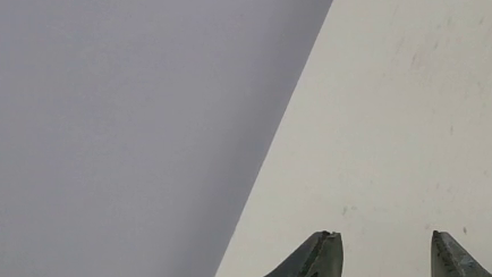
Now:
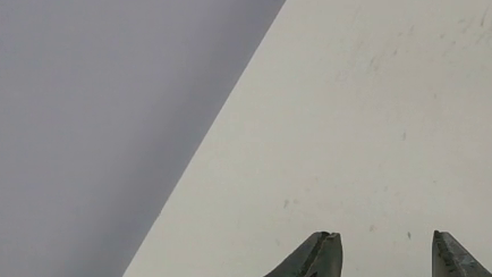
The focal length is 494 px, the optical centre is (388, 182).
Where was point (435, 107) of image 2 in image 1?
[481, 95]
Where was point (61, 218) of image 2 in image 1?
[150, 244]
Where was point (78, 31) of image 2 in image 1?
[143, 71]
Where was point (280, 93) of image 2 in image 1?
[331, 102]
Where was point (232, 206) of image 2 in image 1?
[297, 217]
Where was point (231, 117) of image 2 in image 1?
[290, 131]
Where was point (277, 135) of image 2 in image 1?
[331, 144]
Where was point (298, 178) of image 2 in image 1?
[354, 184]
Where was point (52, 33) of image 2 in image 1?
[121, 77]
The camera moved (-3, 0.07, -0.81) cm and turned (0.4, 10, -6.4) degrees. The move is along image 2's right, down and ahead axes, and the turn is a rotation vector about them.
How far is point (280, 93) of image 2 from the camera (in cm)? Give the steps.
In image 1: (331, 102)
Lens distortion: small
Without the rotation = (331, 102) rotated by (-0.4, -10, 6.4) degrees = (251, 92)
Parallax in x = 251 - 280 = -29 px
Pixels from centre = 251 - 388 = -137 px
Depth = (focal length × move right - pixels from centre × move ahead) / parallax = (494 × (-3) - (-137) × (-0.81)) / (-29) = (-1482 - 110.97) / (-29) = -1592.97 / (-29) = 54.9 cm
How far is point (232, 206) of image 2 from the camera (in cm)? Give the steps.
In image 1: (297, 217)
Lens distortion: small
Without the rotation = (297, 217) rotated by (-0.4, -10, 6.4) degrees = (200, 206)
Parallax in x = 200 - 232 = -32 px
Pixels from centre = 200 - 388 = -188 px
Depth = (focal length × move right - pixels from centre × move ahead) / parallax = (494 × (-3) - (-188) × (-0.81)) / (-32) = (-1482 - 152.28) / (-32) = -1634.28 / (-32) = 51.1 cm
